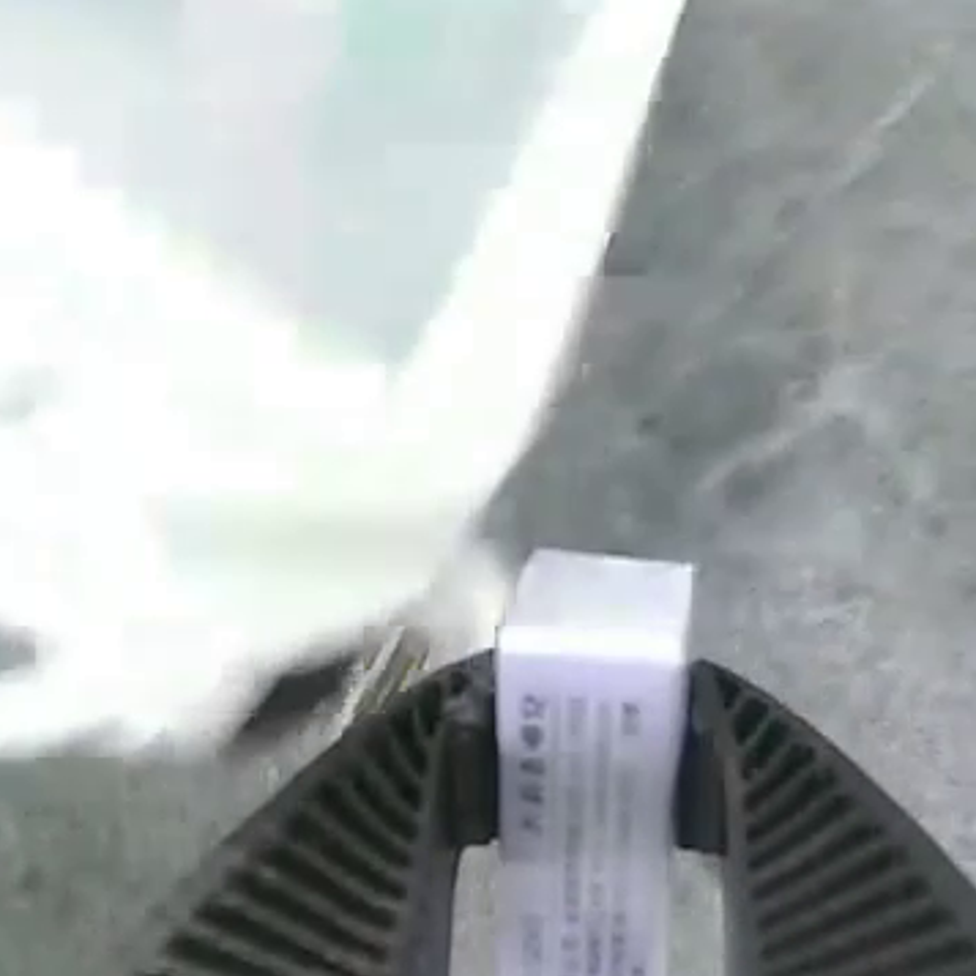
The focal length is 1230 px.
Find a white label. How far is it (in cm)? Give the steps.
Pixel: (589, 794)
Endpoints: (501, 847), (671, 854)
Size in the image = sqrt((671 - 501)**2 + (854 - 847)**2) = 170 px
Actual size ~ 1.7 cm
Depth = focal length * actual size / size in the image = 1230 * 1.7 / 170 = 12.3 cm
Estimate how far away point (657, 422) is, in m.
0.278
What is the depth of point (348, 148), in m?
0.275
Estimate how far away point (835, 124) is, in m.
0.277
